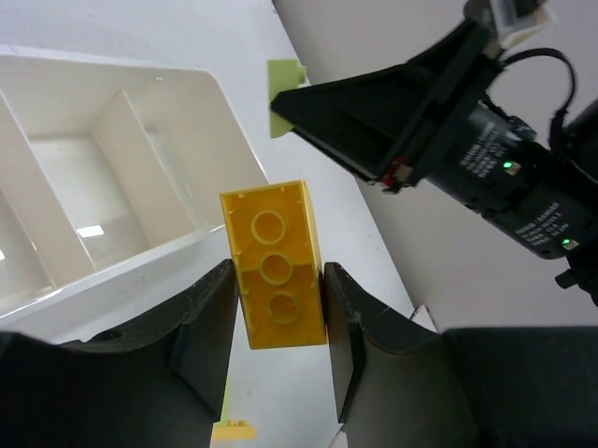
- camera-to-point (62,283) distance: 9.8 inches
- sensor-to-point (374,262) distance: 26.0 inches
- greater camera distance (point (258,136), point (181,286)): point (258,136)
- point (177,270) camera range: 13.5 inches
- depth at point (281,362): 15.9 inches
